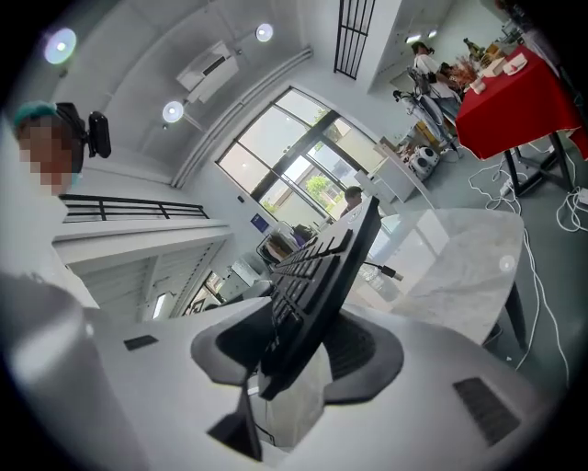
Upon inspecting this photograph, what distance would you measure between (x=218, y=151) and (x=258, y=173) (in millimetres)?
1374

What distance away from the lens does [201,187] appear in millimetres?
3436

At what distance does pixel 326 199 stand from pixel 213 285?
4.079 meters

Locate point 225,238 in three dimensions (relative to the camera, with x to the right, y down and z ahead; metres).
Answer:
(-1.704, 0.244, 3.288)

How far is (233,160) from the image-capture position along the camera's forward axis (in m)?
3.507

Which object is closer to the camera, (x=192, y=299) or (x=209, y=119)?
(x=209, y=119)

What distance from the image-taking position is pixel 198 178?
3444mm

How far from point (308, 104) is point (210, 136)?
9.206 feet

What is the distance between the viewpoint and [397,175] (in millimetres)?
2049

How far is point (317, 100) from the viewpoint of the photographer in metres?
3.043

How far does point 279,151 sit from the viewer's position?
3361mm

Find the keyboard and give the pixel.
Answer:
(317,286)

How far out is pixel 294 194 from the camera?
338.2 cm

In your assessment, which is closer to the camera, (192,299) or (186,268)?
(186,268)

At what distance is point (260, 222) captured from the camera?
3299 mm

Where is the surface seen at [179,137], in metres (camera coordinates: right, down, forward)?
(-3.024, -2.422, 2.677)

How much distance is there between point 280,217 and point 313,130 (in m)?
2.458
